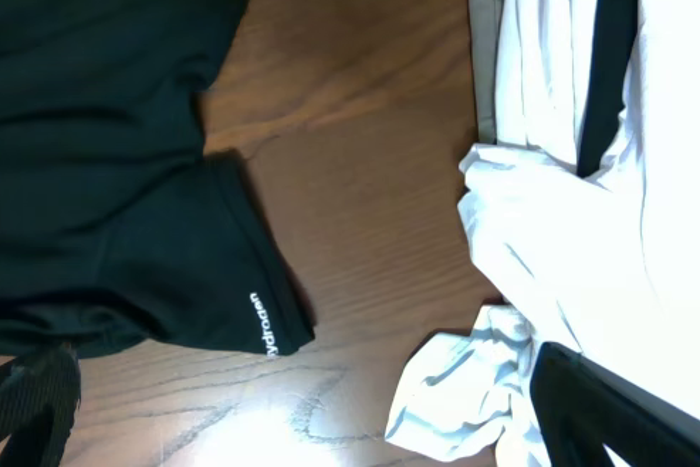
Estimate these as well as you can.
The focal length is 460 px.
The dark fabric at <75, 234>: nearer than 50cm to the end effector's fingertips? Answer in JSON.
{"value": true}

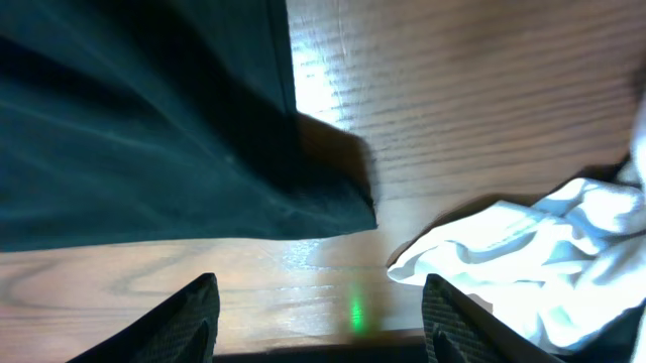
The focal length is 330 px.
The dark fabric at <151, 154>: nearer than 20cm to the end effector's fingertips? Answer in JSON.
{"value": true}

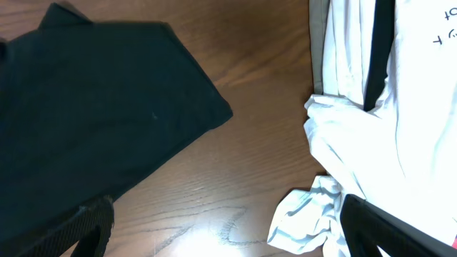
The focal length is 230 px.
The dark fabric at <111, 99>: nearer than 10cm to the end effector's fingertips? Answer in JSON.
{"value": false}

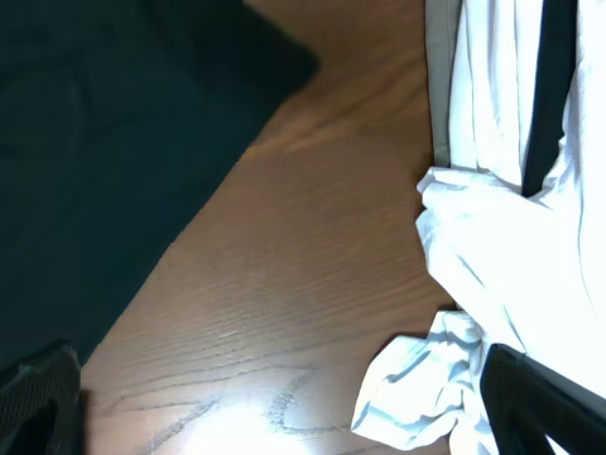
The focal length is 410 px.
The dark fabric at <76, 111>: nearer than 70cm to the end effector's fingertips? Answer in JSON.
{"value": true}

